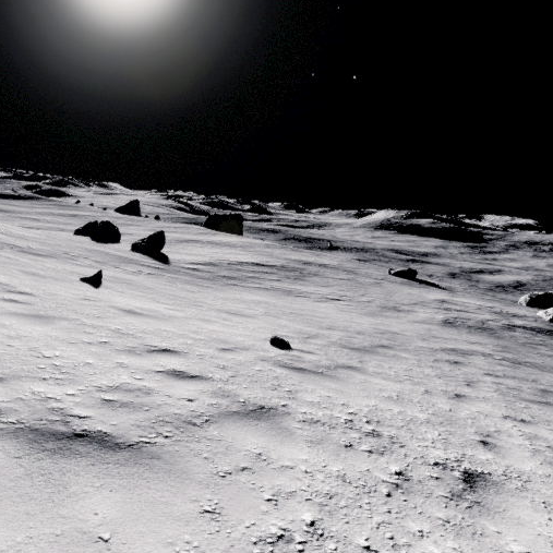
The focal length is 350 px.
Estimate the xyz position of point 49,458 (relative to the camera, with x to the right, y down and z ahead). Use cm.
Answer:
(-141, 113, 201)

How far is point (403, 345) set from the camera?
1208cm

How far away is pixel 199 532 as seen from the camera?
1.74 metres

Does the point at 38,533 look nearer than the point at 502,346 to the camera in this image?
Yes

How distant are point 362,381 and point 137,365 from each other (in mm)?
4030

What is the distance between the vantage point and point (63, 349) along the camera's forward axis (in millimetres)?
4121

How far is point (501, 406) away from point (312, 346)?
416cm

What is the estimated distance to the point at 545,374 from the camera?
11554mm

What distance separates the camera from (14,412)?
7.93 ft

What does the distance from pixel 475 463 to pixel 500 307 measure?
32.7m

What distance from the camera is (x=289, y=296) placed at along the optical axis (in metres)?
20.3

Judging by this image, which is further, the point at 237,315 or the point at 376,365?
the point at 237,315

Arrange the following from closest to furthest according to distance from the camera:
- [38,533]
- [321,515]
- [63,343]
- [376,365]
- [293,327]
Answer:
[38,533]
[321,515]
[63,343]
[376,365]
[293,327]

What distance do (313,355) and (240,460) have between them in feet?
17.8

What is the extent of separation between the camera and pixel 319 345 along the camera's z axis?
940 centimetres

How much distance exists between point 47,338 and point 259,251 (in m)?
41.7

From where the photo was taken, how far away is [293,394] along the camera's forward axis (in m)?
4.58

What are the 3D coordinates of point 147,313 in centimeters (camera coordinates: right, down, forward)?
(-310, 93, 818)

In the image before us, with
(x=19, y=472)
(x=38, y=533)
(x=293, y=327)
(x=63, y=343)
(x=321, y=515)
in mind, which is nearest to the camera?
(x=38, y=533)

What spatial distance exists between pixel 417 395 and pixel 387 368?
214 cm

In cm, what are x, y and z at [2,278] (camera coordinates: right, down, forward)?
(-650, 8, 794)

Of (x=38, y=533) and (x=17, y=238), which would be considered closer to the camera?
(x=38, y=533)

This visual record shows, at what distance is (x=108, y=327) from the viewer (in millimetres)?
5809
